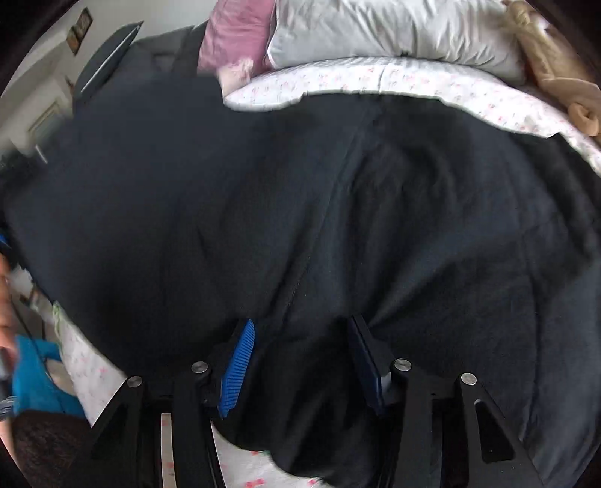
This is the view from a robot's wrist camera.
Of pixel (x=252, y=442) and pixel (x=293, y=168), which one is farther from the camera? That's pixel (x=293, y=168).
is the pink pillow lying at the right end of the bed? No, the pink pillow is left of the grey one, toward the upper left.
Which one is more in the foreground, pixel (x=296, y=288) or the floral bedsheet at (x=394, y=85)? Pretty sure it's pixel (x=296, y=288).
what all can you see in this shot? A big black cloth item on a floral bedsheet, pink and grey pillows, a tan plush-looking item, a bright blue item at the left, small frames on the wall and the black gripper jaws.
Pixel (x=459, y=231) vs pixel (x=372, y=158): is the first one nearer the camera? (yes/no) Yes.
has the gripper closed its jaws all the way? No, there's a wide gap between the two jaws.
